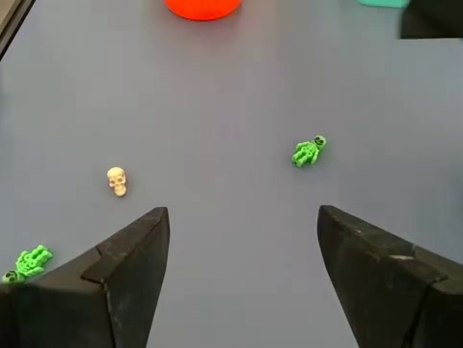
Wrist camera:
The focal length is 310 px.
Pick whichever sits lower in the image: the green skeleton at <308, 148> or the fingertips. the fingertips
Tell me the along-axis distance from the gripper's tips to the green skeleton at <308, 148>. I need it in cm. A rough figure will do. 17 cm
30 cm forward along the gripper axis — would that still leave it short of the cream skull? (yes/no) no
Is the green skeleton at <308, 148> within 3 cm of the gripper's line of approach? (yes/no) no
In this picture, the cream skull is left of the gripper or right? left
